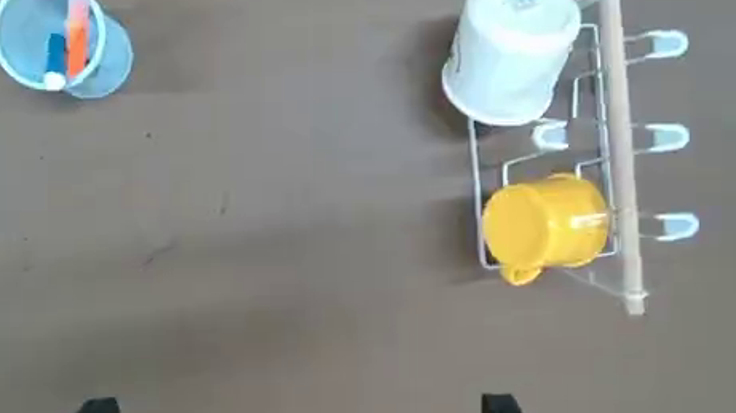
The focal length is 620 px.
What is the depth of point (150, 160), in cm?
59.6
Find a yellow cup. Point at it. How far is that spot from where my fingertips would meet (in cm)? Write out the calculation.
Where the fingertips would meet: pixel (306, 399), depth ≈ 15.6 cm
Yellow cup: pixel (542, 224), depth ≈ 44.5 cm
Forward = object depth - fingertip depth = 44.5 - 15.6 = 28.9 cm
Right of the fingertips ≈ 15.4 cm
Down from the fingertips ≈ -2.5 cm
Total distance = √(forward² + right² + down²) = √(28.9² + 15.4² + (-2.5)²) = 32.8 cm
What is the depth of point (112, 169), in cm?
59.5
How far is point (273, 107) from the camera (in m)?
0.599
